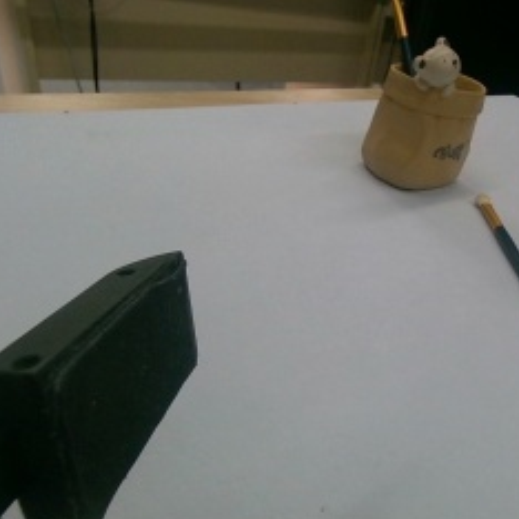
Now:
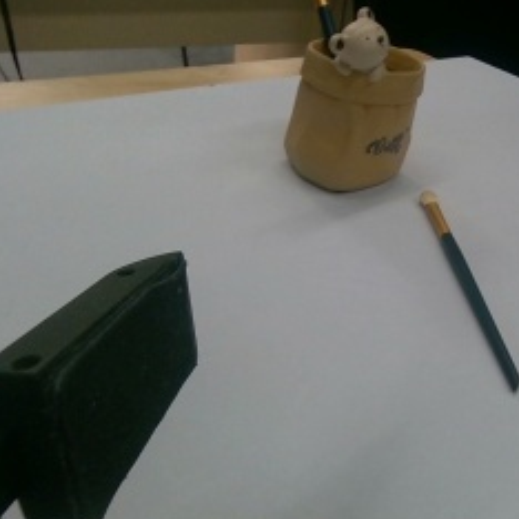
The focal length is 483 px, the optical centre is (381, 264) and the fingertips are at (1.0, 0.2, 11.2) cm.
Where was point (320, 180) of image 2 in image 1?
[392, 179]
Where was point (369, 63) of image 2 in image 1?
[443, 81]
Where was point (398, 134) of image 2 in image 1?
[460, 143]
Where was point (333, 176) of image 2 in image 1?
[404, 175]
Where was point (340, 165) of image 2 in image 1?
[411, 166]
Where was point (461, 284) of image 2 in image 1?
[513, 266]
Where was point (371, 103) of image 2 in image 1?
[441, 114]
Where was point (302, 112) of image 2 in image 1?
[382, 121]
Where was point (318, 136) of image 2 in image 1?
[394, 140]
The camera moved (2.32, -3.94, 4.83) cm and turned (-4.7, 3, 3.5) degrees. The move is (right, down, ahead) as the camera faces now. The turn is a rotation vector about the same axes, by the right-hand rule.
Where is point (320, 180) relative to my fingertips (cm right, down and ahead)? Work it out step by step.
In image 1: (392, 179)
Lens distortion: small
With the camera's turn undone = (392, 179) rotated by (4.7, -3, -3.5) degrees = (360, 138)
Parallax in y = 138 − 180 = -42 px
Pixels from centre = 138 − 264 = -126 px
Depth = (focal length × move down − pixels from centre × move ahead) ÷ parallax = (483 × (-3.94) − (-126) × 4.83) ÷ (-42) = (-1903.02 − (-608.58)) ÷ (-42) = -1294.44 ÷ (-42) = 30.8 cm
Right of the camera = (x − centre x) × depth ÷ focal length = (320 − 381) × 30.8 ÷ 483 = -3.9 cm
Down from the camera = (y − centre y) × depth ÷ focal length = (180 − 264) × 30.8 ÷ 483 = -5.4 cm
From the fingertips = (right, down, depth) − fingertips = (-3.9, -5.4, 30.8) − (1.0, 0.2, 11.2) = (-4.9, -5.6, 19.6) cm
Would the fingertips close on that exact spot? no
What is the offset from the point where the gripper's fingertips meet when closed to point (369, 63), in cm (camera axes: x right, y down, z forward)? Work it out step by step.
In image 1: (443, 81)
Lens distortion: small
With the camera's turn undone = (443, 81) rotated by (4.7, -3, -3.5) degrees = (406, 32)
Parallax in x = 406 − 369 = 37 px
Pixels from centre = 406 − 381 = 25 px
Depth = (focal length × move right − pixels from centre × move ahead) ÷ parallax = (483 × 2.32 − 25 × 4.83) ÷ 37 = (1120.56 − 120.75) ÷ 37 = 999.81 ÷ 37 = 27.0 cm
Right of the camera = (x − centre x) × depth ÷ focal length = (369 − 381) × 27.0 ÷ 483 = -0.7 cm
Down from the camera = (y − centre y) × depth ÷ focal length = (63 − 264) × 27.0 ÷ 483 = -11.2 cm
From the fingertips = (right, down, depth) − fingertips = (-0.7, -11.2, 27.0) − (1.0, 0.2, 11.2) = (-1.7, -11.4, 15.8) cm
Would the fingertips close on that exact spot? no
